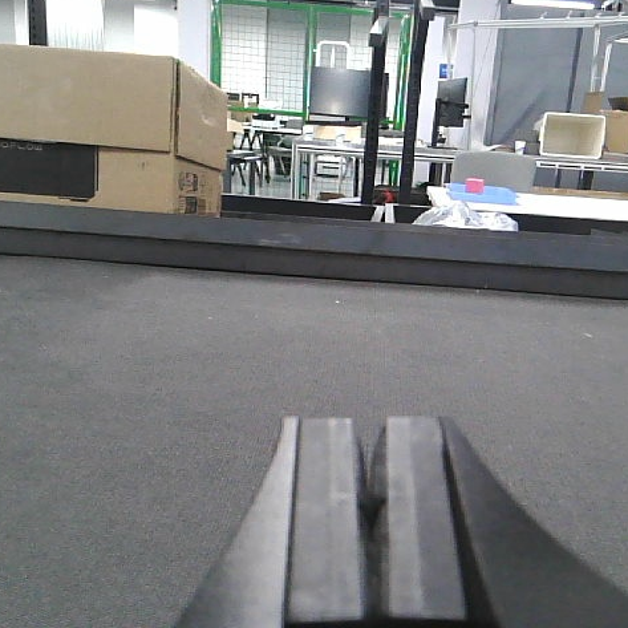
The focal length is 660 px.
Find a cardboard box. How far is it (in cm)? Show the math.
Pixel: (121, 130)
Endpoints: (78, 205), (90, 52)
Span in the image = √((90 - 78)² + (205 - 52)²) = 153 px
Real span ≈ 21.5 cm
Distance from the camera = focal length · real span / span in the image = 660 · 21.5 / 153 = 92.7 cm
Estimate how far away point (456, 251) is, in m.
0.93
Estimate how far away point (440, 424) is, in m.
0.11
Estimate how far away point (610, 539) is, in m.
0.40
